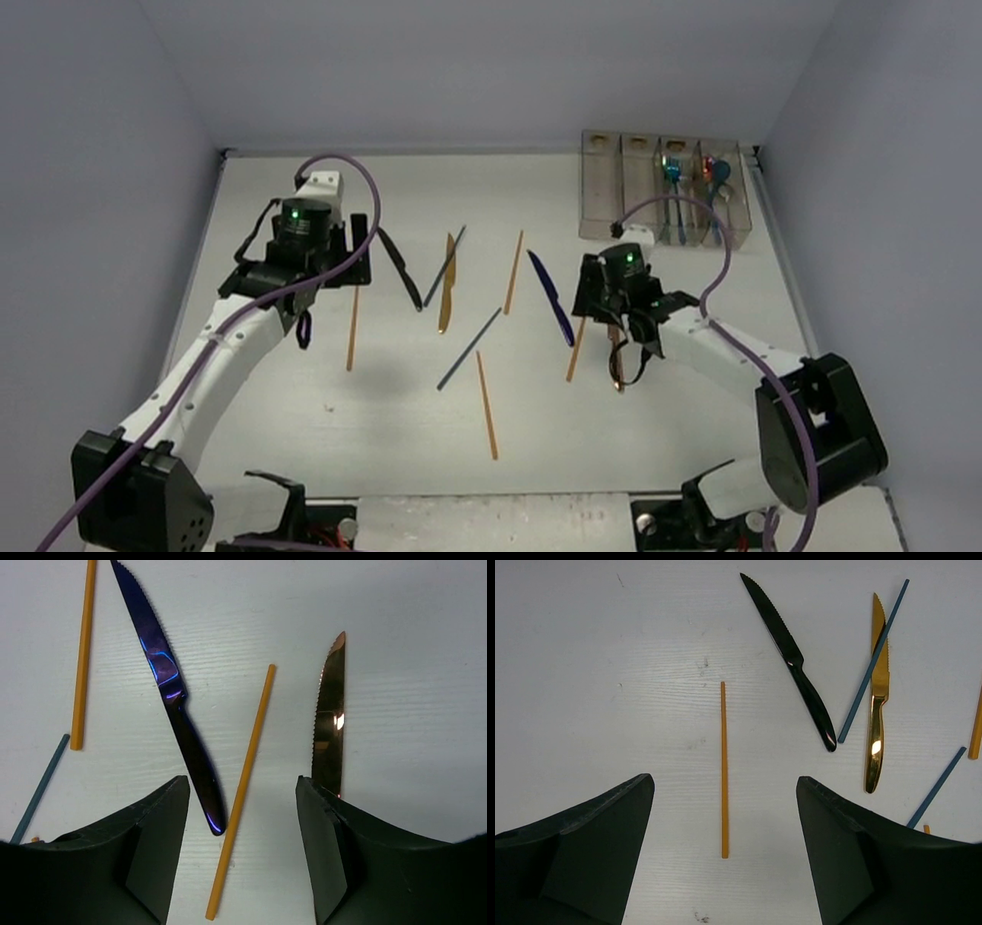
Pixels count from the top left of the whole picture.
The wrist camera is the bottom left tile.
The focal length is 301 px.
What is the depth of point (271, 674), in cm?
19.9
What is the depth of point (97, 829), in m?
0.08
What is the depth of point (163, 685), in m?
0.21
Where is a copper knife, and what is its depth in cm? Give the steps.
Location: (331, 719)
Edge pixels: (316, 713), (344, 714)
Span in pixels = sqrt((344 - 316)^2 + (714 - 713)^2) = 28 px
Real span: about 1.8 cm
Depth = focal length * real span / span in pixels = 301 * 1.8 / 28 = 19.4 cm
